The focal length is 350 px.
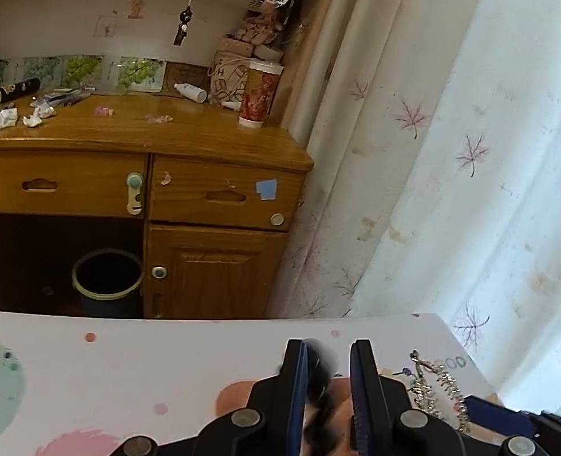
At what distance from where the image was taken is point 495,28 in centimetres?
35.0

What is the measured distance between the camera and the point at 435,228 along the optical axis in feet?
1.565

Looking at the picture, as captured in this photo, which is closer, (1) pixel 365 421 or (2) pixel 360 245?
(1) pixel 365 421

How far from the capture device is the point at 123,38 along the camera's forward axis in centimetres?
94.0

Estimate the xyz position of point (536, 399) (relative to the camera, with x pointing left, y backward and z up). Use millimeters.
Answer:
(-320, -318, -212)

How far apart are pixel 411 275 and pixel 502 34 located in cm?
38.6

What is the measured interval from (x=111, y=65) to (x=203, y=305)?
82.2cm

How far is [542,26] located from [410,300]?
464 mm

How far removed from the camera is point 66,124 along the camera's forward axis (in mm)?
644

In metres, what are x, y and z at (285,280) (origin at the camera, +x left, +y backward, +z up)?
(-0.012, -0.904, -0.135)

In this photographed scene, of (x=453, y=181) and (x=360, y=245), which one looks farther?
(x=360, y=245)

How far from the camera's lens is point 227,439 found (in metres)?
0.069

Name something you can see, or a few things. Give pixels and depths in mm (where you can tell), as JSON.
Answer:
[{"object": "black bead bracelet", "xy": [315, 441]}, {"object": "bin", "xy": [106, 275], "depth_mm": 1043}, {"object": "curtain", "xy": [554, 161], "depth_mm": 327}, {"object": "gold bracelet", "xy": [439, 390]}, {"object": "wooden desk", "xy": [95, 184], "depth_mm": 649}]

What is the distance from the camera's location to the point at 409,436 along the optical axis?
66 mm

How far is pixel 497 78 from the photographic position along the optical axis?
37.7cm

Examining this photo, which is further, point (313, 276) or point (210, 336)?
point (313, 276)

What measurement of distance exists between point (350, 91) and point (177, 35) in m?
0.441

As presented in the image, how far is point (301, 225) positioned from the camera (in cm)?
84.5
